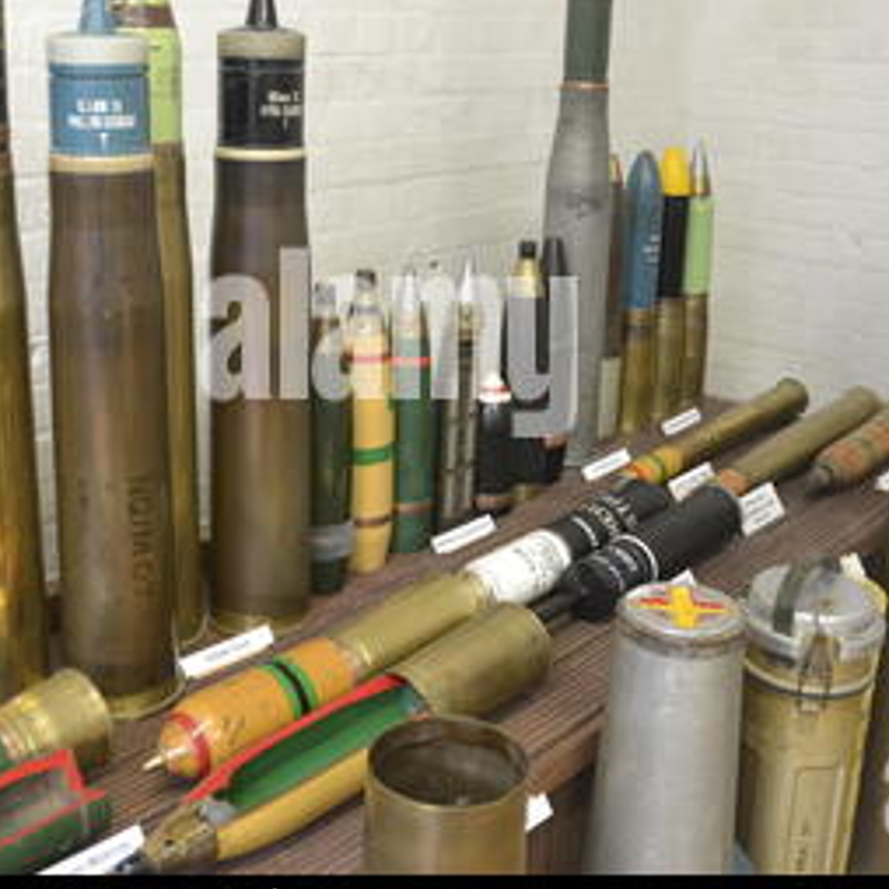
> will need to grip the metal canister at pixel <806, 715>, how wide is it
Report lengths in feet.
0.4ft.
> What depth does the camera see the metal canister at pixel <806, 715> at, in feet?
5.5ft.
